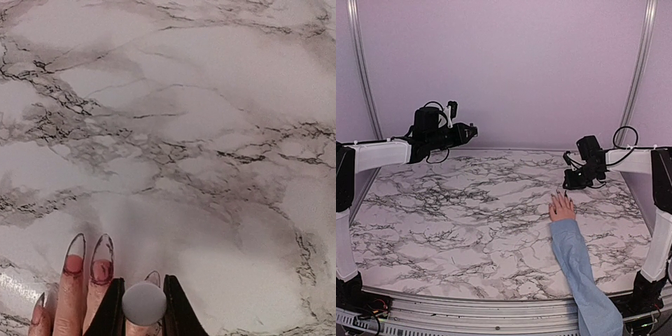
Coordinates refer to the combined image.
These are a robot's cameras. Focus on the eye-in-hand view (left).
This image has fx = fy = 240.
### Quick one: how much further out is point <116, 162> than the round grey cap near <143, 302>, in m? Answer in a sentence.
Relative to the camera, point <116, 162> is deeper than the round grey cap near <143, 302> by 0.072 metres.

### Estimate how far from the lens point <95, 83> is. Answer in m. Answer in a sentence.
From the viewpoint of this photo, point <95, 83> is 0.150 metres away.

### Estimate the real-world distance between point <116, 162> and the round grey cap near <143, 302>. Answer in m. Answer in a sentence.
The round grey cap near <143, 302> lies at a distance from point <116, 162> of about 0.090 metres.

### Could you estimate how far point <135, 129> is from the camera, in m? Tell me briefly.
The distance between the lens and point <135, 129> is 0.146 metres.

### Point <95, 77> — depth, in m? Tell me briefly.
Point <95, 77> appears at a camera distance of 0.150 metres.

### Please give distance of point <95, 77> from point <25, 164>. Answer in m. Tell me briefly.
The 3D distance between point <95, 77> and point <25, 164> comes to 0.077 metres.

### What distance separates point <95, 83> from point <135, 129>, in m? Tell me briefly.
Point <95, 83> and point <135, 129> are 0.044 metres apart.

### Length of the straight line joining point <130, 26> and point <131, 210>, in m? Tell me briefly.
Point <130, 26> and point <131, 210> sit about 0.128 metres from each other.

